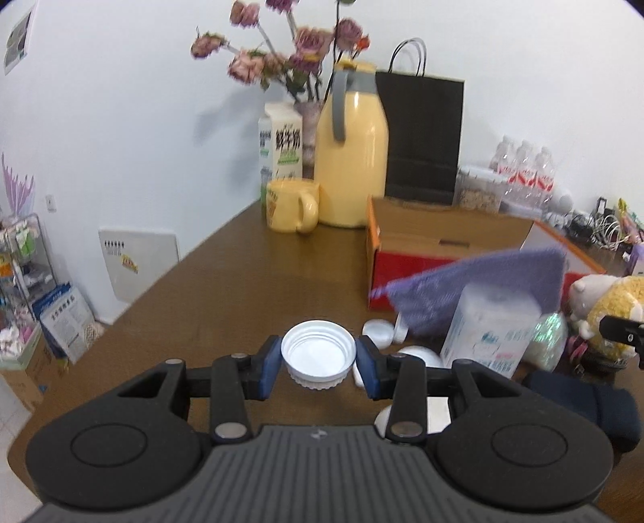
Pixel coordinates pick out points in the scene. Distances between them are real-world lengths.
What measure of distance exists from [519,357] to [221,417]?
21.8 centimetres

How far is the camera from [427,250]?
0.477 metres

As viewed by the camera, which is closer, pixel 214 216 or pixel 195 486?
pixel 195 486

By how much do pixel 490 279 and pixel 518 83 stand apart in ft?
2.414

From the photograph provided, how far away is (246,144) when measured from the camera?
77.1 cm

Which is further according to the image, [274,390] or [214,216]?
[214,216]

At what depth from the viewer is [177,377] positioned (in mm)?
83

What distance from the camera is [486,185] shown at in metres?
0.584

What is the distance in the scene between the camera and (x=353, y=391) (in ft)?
0.734

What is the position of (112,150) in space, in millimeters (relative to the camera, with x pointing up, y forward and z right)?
(426, 830, -742)

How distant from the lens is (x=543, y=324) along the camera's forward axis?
0.213 meters

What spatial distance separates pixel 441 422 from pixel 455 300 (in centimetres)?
9.7

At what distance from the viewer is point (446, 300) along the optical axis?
0.735 ft

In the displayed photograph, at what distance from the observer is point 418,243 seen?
498 mm

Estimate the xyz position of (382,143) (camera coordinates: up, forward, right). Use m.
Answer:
(0.231, 0.511, 0.115)

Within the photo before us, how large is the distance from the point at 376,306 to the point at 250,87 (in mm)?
700

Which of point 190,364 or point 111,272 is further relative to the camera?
point 111,272
